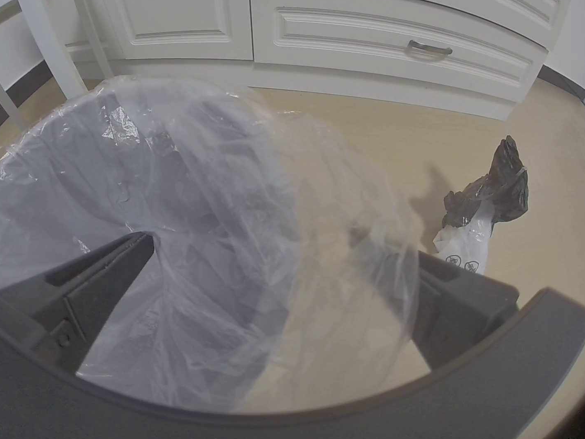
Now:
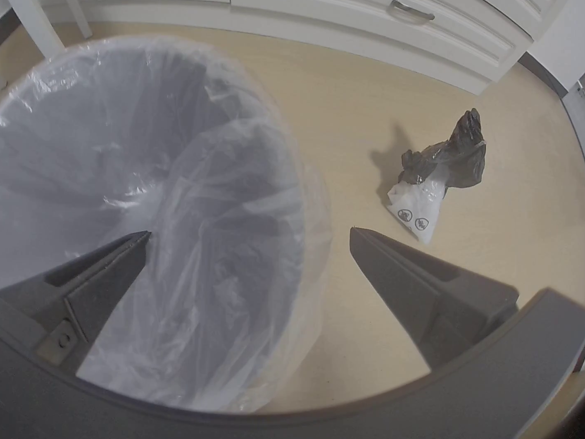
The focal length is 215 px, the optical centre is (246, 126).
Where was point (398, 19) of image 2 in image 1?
[417, 58]
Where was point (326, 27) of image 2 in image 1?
[348, 76]
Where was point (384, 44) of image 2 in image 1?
[406, 86]
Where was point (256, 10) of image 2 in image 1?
[279, 66]
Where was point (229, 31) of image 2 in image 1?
[253, 87]
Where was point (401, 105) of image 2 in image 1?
[433, 145]
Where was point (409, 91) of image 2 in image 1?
[438, 130]
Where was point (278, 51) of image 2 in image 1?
[303, 104]
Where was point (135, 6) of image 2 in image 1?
[162, 66]
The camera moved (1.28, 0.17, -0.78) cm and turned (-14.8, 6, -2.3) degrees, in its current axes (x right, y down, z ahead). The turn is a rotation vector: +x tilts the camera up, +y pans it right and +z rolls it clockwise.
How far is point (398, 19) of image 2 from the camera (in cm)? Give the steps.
Same point in image 1: (417, 58)
Lens distortion: too large to triangulate
Depth by eye: about 38.5 cm
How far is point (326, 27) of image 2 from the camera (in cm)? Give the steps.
Same point in image 1: (348, 76)
Lens distortion: too large to triangulate
Depth by eye: about 46.3 cm
